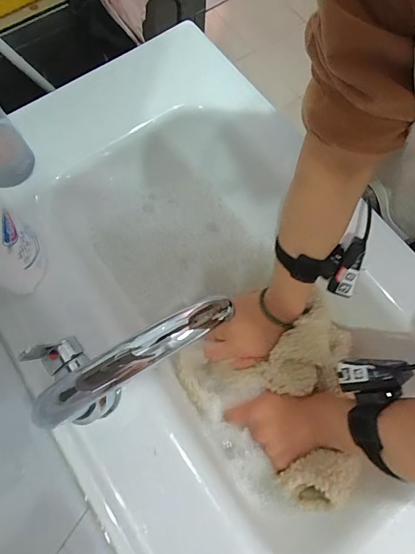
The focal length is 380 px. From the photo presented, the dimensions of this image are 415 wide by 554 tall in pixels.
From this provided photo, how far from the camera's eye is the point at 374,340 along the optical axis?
52.0 cm

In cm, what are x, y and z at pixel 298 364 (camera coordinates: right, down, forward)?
(11.0, 10.0, 48.6)

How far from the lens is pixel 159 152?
0.540m

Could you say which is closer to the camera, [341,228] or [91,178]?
[341,228]

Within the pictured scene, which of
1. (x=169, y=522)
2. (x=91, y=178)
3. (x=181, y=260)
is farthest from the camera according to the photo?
(x=181, y=260)

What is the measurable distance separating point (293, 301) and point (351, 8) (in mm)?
362

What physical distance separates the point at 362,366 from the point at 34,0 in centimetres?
63.8

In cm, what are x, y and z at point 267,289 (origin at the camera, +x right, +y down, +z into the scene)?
(8.2, 1.3, 53.1)

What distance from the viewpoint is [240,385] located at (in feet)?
1.669

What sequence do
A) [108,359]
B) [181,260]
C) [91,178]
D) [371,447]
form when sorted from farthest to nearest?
1. [181,260]
2. [91,178]
3. [371,447]
4. [108,359]

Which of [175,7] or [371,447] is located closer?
[371,447]

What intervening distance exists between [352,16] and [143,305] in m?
0.435

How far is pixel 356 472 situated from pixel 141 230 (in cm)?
40.1

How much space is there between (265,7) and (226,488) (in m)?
1.877

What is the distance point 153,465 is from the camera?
1.566 ft

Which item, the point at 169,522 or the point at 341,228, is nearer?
the point at 341,228

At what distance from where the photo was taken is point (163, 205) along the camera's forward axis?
577 mm

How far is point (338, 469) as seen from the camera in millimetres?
458

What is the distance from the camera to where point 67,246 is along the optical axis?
0.525m

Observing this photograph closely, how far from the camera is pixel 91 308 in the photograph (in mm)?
524

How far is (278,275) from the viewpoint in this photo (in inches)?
20.70

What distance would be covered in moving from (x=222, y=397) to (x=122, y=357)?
0.975 ft

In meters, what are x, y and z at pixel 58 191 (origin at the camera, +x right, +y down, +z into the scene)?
(-0.204, -0.119, 0.496)
